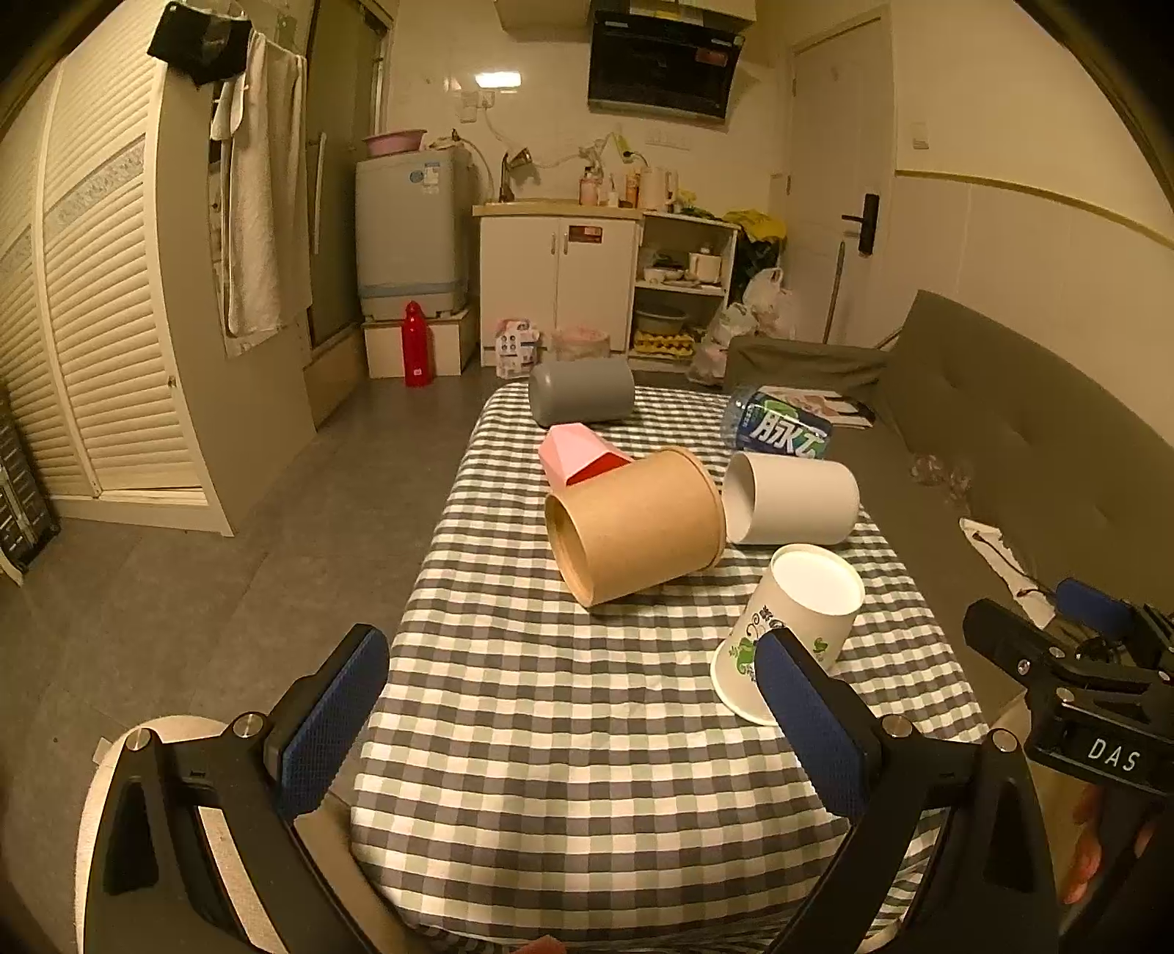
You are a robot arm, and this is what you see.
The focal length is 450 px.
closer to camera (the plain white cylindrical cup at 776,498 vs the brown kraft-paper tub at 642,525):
the brown kraft-paper tub
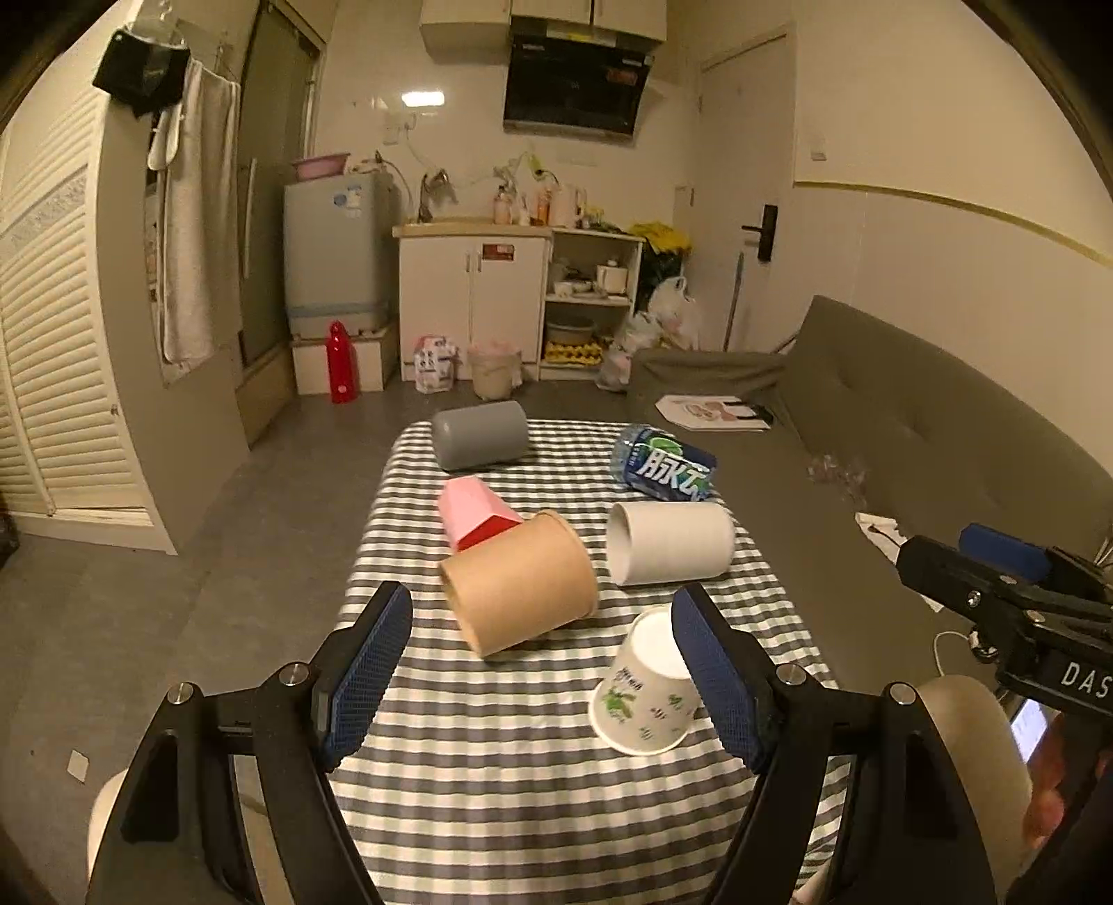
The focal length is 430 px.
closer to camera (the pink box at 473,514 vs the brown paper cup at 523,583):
the brown paper cup
